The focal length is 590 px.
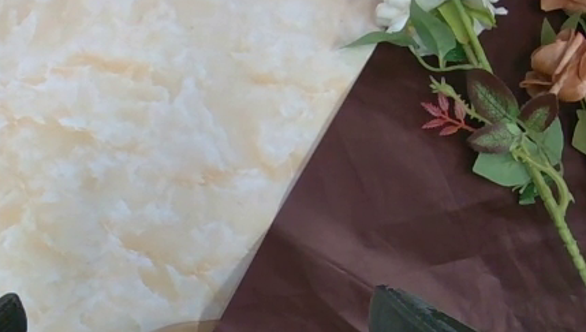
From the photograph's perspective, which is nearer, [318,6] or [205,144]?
[205,144]

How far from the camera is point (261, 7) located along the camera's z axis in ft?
1.328

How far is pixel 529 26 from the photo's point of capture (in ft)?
1.431

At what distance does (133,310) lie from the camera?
13.00 inches

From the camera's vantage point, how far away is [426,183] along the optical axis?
38.7 cm

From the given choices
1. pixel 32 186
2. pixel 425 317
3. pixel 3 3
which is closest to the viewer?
pixel 425 317

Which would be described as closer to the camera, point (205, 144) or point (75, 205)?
point (75, 205)

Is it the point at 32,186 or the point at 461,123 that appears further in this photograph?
the point at 461,123

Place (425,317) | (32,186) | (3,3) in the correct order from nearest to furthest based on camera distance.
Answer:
(425,317)
(32,186)
(3,3)

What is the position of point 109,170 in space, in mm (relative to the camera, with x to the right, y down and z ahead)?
(-112, 2, 352)

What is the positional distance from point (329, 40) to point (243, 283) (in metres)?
0.172

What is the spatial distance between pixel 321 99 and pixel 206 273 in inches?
5.33

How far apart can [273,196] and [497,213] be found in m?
0.142

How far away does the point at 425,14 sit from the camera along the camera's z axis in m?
0.380

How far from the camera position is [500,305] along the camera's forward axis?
0.373 m

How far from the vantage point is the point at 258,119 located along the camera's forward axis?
15.00 inches

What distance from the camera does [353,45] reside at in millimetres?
405

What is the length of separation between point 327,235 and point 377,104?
0.093 m

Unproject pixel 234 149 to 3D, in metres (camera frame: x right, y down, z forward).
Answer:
(-0.038, -0.010, 0.372)

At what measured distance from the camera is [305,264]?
1.166ft

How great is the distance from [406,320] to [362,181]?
25.4cm

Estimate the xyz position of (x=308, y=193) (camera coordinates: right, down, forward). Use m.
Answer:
(0.008, 0.017, 0.370)

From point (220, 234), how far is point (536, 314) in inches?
7.83
